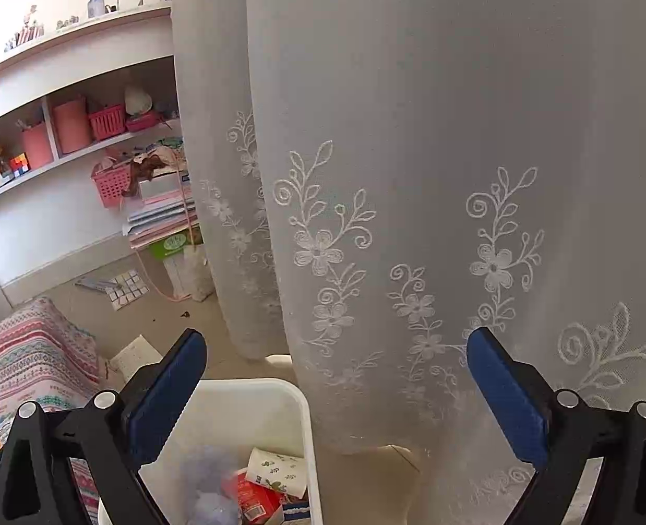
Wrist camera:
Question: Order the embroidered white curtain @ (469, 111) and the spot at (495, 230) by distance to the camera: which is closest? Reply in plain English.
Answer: Looking at the embroidered white curtain @ (469, 111) and the spot at (495, 230), the camera sits closer to the embroidered white curtain @ (469, 111).

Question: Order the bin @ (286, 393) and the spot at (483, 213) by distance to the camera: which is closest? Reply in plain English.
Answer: Looking at the bin @ (286, 393) and the spot at (483, 213), the camera sits closer to the spot at (483, 213).

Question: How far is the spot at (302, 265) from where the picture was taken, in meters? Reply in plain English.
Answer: The distance from the camera to the spot at (302, 265) is 0.254 meters.

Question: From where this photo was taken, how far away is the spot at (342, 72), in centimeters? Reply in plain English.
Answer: In this image, the depth of the spot at (342, 72) is roughly 17.1 centimeters.

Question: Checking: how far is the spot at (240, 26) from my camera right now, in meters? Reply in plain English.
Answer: The distance from the camera to the spot at (240, 26) is 0.303 meters.

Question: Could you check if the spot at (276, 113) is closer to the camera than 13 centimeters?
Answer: No

